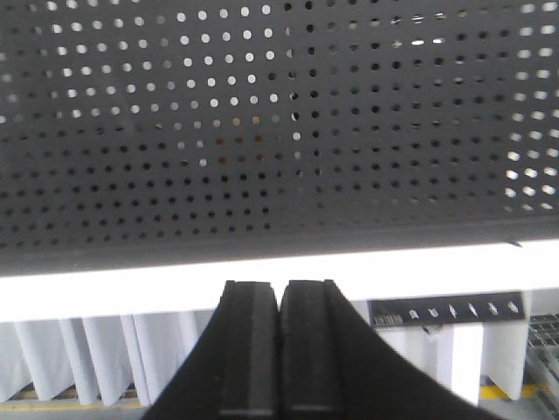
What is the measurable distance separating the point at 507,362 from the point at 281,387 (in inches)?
53.12

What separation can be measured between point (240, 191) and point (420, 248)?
16.8 centimetres

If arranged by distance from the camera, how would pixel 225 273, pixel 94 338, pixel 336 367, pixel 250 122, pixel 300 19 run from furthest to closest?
1. pixel 94 338
2. pixel 225 273
3. pixel 250 122
4. pixel 300 19
5. pixel 336 367

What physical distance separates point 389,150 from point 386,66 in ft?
0.221

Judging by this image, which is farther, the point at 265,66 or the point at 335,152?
the point at 335,152

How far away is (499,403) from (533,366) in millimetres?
143

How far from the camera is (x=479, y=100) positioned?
35.0cm

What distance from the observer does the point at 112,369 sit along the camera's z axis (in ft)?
4.204

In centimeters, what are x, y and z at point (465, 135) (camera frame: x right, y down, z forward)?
(15.1, -5.0, 35.4)

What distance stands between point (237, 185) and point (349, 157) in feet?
0.322

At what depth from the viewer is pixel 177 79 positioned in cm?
34.0

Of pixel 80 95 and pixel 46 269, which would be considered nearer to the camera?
pixel 80 95

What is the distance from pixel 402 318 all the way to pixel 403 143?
0.486 ft

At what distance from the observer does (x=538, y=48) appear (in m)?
0.332

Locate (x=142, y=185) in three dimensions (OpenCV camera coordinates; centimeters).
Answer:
(-11.7, -1.0, 37.2)

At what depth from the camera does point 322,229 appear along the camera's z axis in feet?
1.263

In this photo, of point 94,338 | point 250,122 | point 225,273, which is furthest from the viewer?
point 94,338

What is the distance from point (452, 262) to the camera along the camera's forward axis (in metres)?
0.372

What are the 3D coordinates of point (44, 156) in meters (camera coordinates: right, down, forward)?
(-0.196, -0.034, 0.364)

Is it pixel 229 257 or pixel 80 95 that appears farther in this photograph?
pixel 229 257

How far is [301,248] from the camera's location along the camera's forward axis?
39.2 centimetres

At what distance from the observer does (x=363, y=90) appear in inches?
13.45

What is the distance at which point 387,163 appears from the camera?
36.2 cm
